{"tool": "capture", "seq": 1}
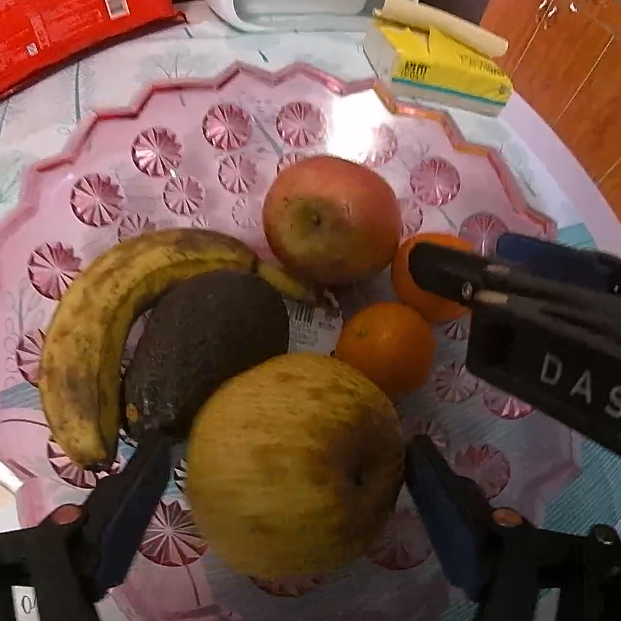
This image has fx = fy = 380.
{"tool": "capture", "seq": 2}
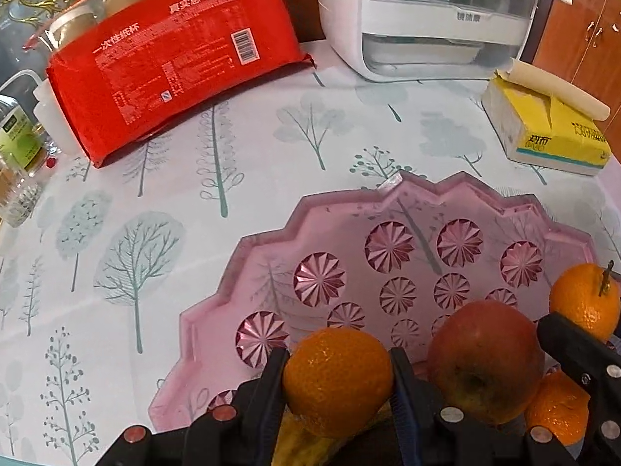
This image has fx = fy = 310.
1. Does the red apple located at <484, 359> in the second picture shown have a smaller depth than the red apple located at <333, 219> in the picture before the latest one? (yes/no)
yes
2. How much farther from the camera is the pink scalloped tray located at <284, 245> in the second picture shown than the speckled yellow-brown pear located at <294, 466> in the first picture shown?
74 mm
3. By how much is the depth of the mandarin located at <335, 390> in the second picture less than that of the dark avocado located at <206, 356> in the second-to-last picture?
41 mm
